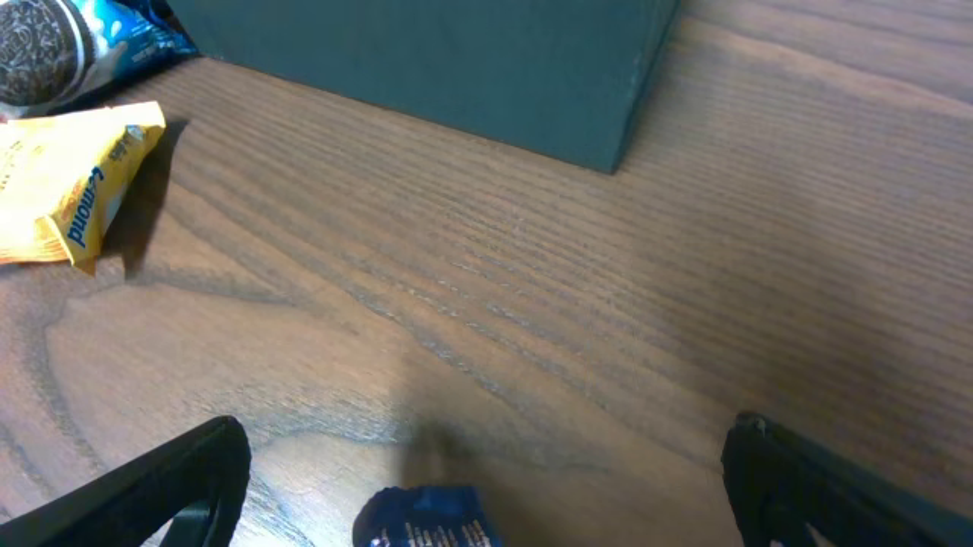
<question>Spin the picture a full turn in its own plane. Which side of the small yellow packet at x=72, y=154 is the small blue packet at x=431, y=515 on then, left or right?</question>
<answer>Right</answer>
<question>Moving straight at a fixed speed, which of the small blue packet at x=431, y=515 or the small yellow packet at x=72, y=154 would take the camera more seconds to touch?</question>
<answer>The small yellow packet</answer>
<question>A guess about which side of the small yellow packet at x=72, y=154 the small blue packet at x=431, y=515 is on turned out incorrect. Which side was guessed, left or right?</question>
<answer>Left</answer>
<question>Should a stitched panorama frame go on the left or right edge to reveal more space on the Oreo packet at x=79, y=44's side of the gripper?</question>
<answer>Left</answer>
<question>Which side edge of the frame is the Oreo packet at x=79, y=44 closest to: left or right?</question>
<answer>Left</answer>
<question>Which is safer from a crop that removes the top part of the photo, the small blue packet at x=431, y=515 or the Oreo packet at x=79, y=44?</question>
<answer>The small blue packet</answer>
